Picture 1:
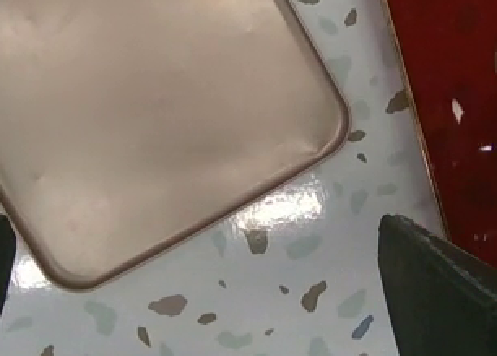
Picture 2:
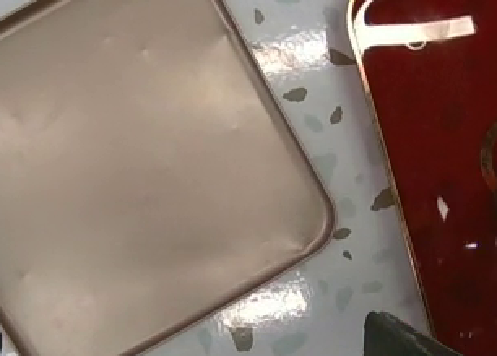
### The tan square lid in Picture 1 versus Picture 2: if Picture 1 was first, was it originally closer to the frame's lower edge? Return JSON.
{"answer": "no"}

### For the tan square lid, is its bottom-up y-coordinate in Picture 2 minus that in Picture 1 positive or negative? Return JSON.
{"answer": "negative"}

